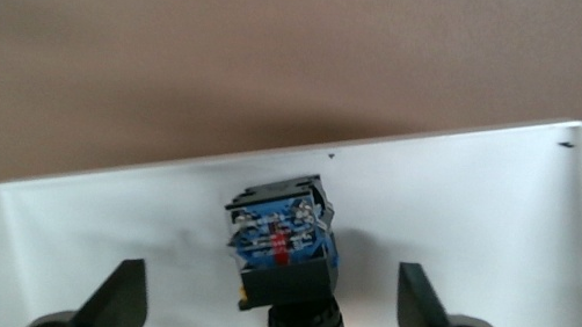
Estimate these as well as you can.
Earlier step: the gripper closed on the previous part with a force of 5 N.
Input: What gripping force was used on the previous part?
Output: 5 N
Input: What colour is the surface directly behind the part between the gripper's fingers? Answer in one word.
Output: White
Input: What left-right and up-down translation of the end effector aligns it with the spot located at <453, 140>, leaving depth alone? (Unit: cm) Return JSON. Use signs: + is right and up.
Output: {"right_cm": 7.2, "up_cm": 4.4}
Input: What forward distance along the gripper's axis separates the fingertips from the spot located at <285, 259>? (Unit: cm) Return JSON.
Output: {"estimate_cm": 1.4}
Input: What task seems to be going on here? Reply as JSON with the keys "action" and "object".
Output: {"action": "reaching to pick up", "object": "small black and blue part with a red piece in it"}
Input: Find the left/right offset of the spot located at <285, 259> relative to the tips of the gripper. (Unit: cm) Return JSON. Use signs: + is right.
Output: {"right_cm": 0.3}
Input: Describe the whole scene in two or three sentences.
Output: A small boxy part, mostly black and blue with a red strip, sits in front of a white surface with a raised edge. Two dark gripper fingers come in from the bottom, one on each side of it. Beyond the white edge is a plain brown area.
